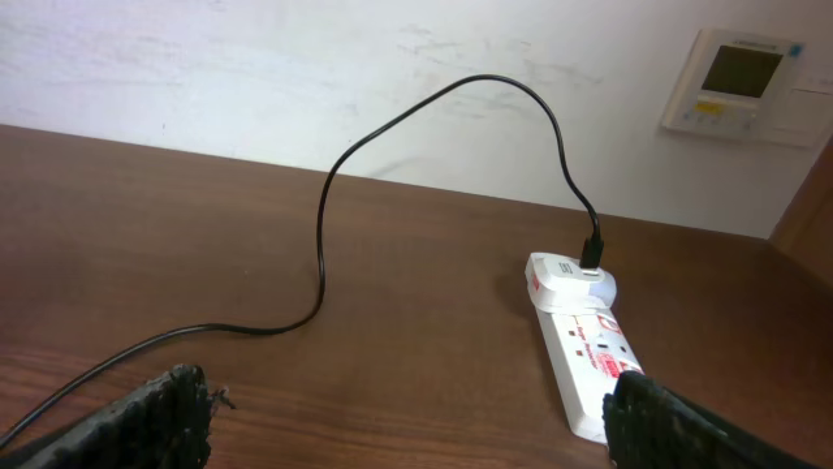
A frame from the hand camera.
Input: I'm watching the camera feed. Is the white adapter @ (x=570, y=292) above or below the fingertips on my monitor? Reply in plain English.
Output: In the picture, the white adapter @ (x=570, y=292) is above the fingertips.
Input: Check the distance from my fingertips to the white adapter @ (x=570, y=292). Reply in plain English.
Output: The white adapter @ (x=570, y=292) is located 29.5 cm from the end effector's fingertips.
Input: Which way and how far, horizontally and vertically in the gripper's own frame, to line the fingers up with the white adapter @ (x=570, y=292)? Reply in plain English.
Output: In the gripper's own frame, pointing the fingers straight at the white adapter @ (x=570, y=292) calls for a shift of 13.2 cm right and 12.3 cm down.
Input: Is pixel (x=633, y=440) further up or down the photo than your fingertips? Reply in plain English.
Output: In the photo, pixel (x=633, y=440) appears further down.
